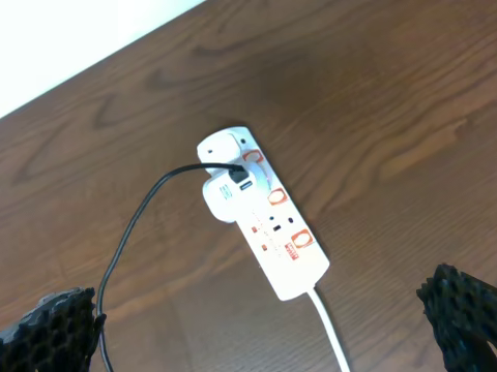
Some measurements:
Operator: Would the gripper still be short of the charger near column 221, row 196 after advancing 0.5 metres in the direction it points?
Robot: no
Operator: how much distance between gripper fingers and the socket near column 263, row 213
Robot: It measures 0.278 metres.
